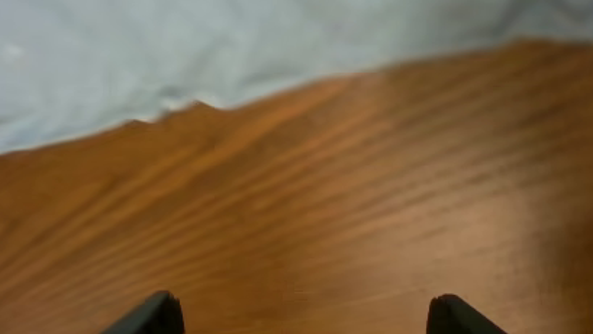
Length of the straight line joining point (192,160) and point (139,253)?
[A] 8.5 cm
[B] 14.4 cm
A
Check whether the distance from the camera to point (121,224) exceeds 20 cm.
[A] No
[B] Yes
B
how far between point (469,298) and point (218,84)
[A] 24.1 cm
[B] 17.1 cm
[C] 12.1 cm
B
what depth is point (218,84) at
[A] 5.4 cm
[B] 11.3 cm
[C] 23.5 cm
C
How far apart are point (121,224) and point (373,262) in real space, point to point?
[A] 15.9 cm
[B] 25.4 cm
A
